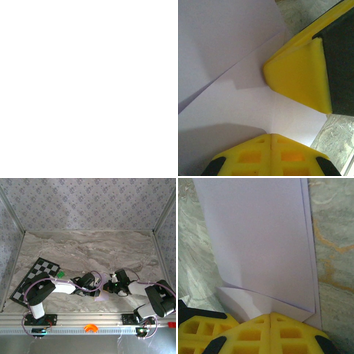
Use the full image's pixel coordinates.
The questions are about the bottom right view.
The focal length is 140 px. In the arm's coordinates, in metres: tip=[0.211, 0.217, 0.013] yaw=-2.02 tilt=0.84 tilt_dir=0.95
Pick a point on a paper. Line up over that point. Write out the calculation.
Paper: at (261, 243)
Spot straight below the gripper: (272, 319)
Error right in the picture ≈ -0.004 m
Error up in the picture ≈ 0.050 m
Picture right, in the arm's axes = (cos(yaw), sin(yaw)) = (cos(-2.02), sin(-2.02)) = (-0.434, -0.901)
Picture up, in the arm's axes = (-sin(yaw), cos(yaw)) = (0.901, -0.434)
Move = error right * picture right + error up * picture up = -0.004 * (-0.434, -0.901) + 0.050 * (0.901, -0.434) = (0.047, -0.018) m
Target = tip + move = (0.211, 0.217) + (0.047, -0.018) = (0.258, 0.199) m
Distance to move = sqrt(0.047^2 + (-0.018)^2) = 0.050 m
Lined up before moving (within 0.02 m)? 0.050 >= 0.02, so no
